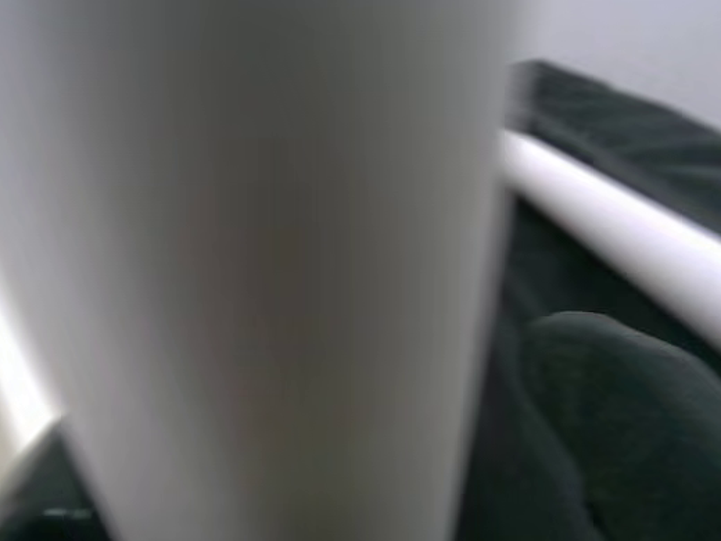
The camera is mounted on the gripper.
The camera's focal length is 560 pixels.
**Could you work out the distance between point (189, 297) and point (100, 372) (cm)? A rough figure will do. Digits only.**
2

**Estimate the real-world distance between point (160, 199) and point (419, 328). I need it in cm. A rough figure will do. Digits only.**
3

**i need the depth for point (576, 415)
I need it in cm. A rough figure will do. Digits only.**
7

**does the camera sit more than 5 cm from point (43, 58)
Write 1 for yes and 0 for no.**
1

